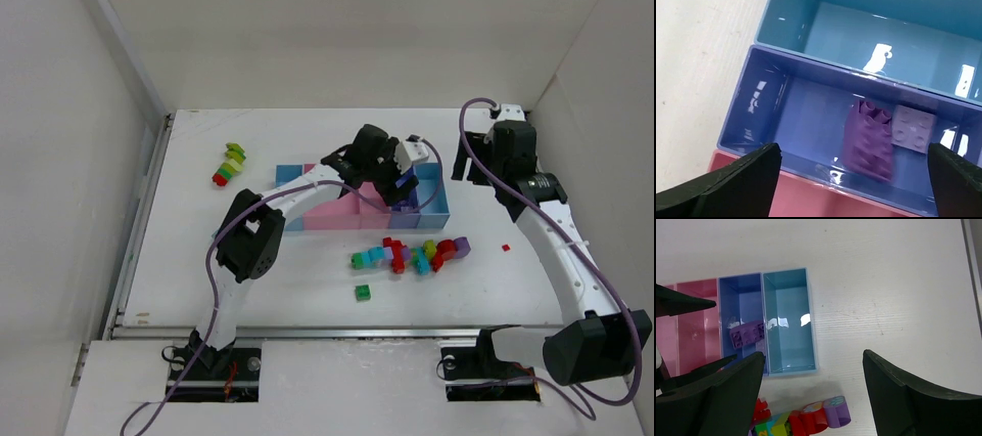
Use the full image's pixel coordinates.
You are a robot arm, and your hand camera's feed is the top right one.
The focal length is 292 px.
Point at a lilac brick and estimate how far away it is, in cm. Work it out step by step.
Pixel: (914, 127)
Edges: (892, 123), (931, 134)
Size in pixels = √((931 − 892)² + (134 − 123)²) = 41 px
True size ≈ 3.2 cm
Distance from the camera = focal length × true size / size in pixels = 292 × 3.2 / 41 = 22.8 cm
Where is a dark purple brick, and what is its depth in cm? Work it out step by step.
Pixel: (870, 136)
Edges: (866, 175), (871, 101)
Size in pixels = √((871 − 866)² + (175 − 101)²) = 74 px
True size ≈ 5.8 cm
Distance from the camera = focal length × true size / size in pixels = 292 × 5.8 / 74 = 22.9 cm
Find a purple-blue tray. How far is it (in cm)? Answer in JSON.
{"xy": [764, 110], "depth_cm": 23.5}
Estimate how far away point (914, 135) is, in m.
0.233
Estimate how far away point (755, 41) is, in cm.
19.5
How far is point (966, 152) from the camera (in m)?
0.206
